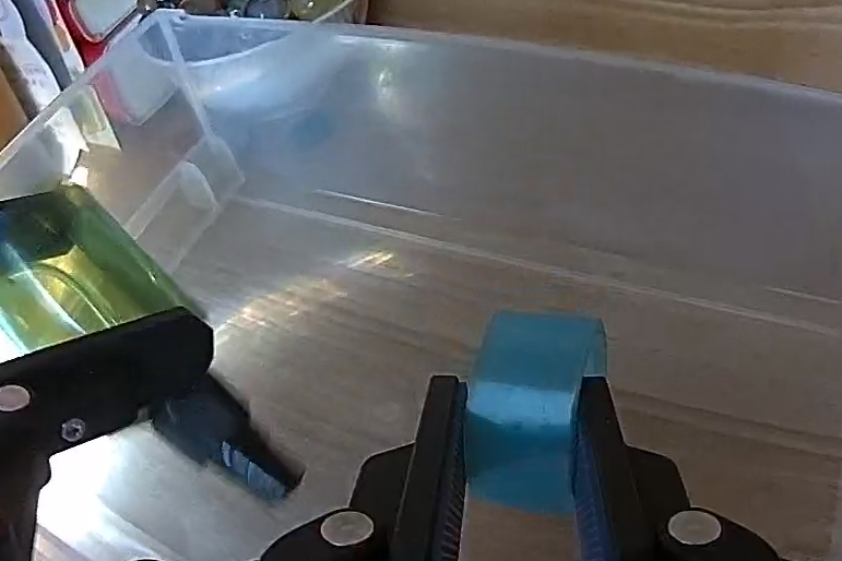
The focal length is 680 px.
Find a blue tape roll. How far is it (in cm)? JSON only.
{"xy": [531, 365], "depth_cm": 11.5}
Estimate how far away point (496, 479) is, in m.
0.115
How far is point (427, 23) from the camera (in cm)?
31.3
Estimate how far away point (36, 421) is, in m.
0.089
